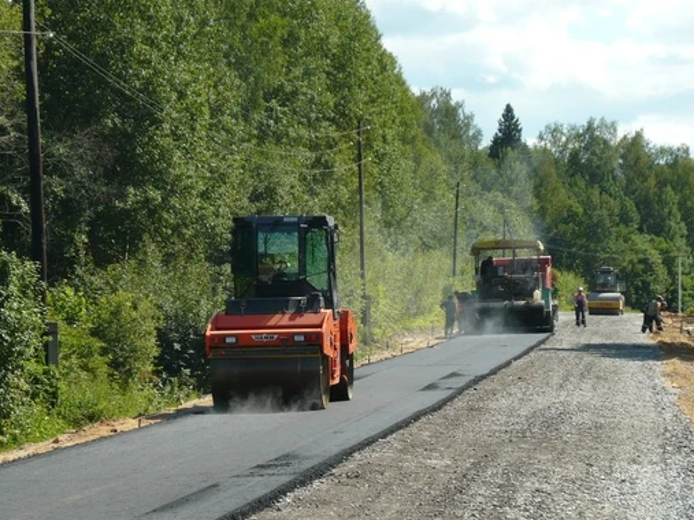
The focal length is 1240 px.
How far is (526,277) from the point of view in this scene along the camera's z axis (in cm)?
4649

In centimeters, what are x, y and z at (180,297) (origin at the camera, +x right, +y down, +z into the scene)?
(-432, 97, 3195)

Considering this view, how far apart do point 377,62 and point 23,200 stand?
4358 cm

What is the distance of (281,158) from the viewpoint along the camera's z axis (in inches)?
2106

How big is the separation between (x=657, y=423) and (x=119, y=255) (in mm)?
22122

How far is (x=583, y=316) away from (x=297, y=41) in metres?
19.0

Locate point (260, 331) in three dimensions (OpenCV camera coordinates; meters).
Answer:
(-1.38, 1.15, 19.83)

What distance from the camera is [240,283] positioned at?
21.3 metres

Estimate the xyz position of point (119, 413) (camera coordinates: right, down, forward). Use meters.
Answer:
(-4.36, 2.96, 23.67)

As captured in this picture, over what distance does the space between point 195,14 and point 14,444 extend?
93.3ft

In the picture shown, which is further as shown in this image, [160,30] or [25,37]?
[160,30]

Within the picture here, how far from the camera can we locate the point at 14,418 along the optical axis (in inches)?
826

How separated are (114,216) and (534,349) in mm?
13367

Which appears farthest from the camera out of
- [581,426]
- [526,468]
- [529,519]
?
[581,426]

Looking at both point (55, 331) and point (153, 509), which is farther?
point (55, 331)

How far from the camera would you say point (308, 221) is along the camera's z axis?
68.0ft

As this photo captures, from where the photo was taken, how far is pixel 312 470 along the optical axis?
13.9m

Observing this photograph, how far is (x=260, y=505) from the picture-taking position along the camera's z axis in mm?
11905

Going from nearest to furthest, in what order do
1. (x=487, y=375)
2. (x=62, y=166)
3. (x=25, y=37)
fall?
(x=25, y=37) < (x=487, y=375) < (x=62, y=166)

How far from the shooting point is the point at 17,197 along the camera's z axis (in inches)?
1321

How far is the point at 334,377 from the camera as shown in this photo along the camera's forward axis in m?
21.3

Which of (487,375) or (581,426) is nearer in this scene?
(581,426)

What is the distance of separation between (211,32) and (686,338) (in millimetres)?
22196
